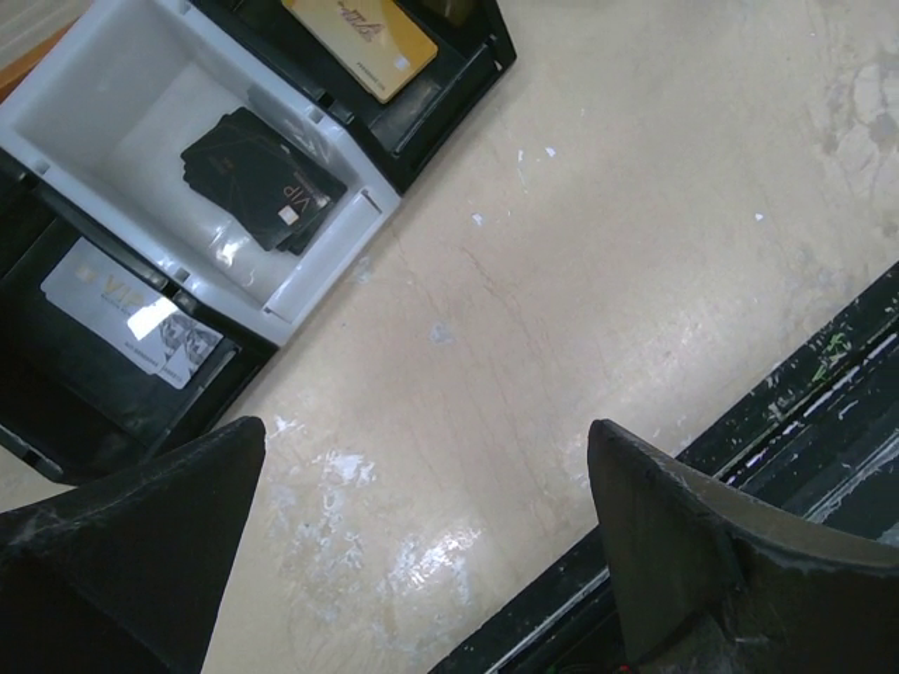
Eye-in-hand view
Prompt: how far in front of the tool tip is the gold-tan card at pixel column 372, row 38, along the approach
A) 0.920 m
B) 0.537 m
C) 0.314 m
Response: C

Prompt: Is the black card at pixel column 242, row 164 found on the right side of the jaws from the camera's view?
A) No
B) Yes
Response: A

Prompt: How far does the hand need to go straight ahead to be even with the black card at pixel column 242, row 164?
A) 0.174 m
B) 0.247 m
Response: B

